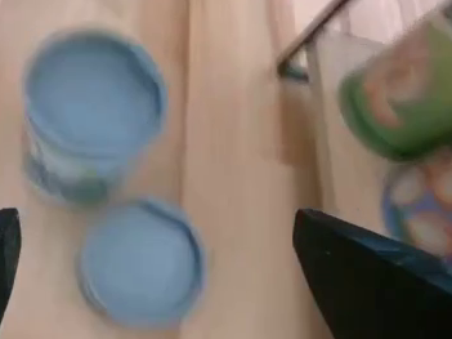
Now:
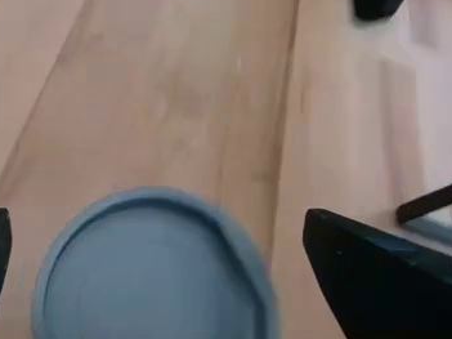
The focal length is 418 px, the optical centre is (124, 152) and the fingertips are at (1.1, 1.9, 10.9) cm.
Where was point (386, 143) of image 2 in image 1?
[268, 20]
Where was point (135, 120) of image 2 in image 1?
[75, 22]
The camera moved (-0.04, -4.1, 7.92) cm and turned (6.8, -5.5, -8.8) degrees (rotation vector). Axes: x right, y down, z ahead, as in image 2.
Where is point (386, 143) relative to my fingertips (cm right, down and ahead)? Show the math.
Match in image 1: (268, 20)
Lens distortion: small
Without the rotation = (268, 20) rotated by (-6.8, 5.5, 8.8) degrees = (325, 95)
Shift in x = 325 − 386 = -61 px
Pixels from centre = 325 − 124 = 201 px
Depth = (focal length × move right − pixels from centre × move ahead) ÷ shift = (418 × (-0.04) − 201 × 7.92) ÷ (-61) = (-16.72 − 1591.92) ÷ (-61) = -1608.64 ÷ (-61) = 26.4 cm
Right of the camera ≈ 16.8 cm
Down from the camera ≈ -0.5 cm
From the fingertips = (right, down, depth) − fingertips = (16.8, -0.5, 26.4) − (1.1, 1.9, 10.9) = (15.7, -2.4, 15.5) cm
Between the fingers? no
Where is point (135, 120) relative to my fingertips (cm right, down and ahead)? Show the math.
Match in image 1: (75, 22)
Lens distortion: small
Without the rotation = (75, 22) rotated by (-6.8, 5.5, 8.8) degrees = (132, 72)
Shift in y = 72 − 120 = -48 px
Pixels from centre = 72 − 152 = -80 px
Depth = (focal length × move down − pixels from centre × move ahead) ÷ shift = (418 × (-4.1) − (-80) × 7.92) ÷ (-48) = (-1713.8 − (-633.6)) ÷ (-48) = -1080.2 ÷ (-48) = 22.5 cm
Right of the camera = (x − centre x) × depth ÷ focal length = (135 − 124) × 22.5 ÷ 418 = 0.6 cm
Down from the camera = (y − centre y) × depth ÷ focal length = (120 − 152) × 22.5 ÷ 418 = -1.7 cm
From the fingertips = (right, down, depth) − fingertips = (0.6, -1.7, 22.5) − (1.1, 1.9, 10.9) = (-0.5, -3.6, 11.6) cm
Between the fingers? no
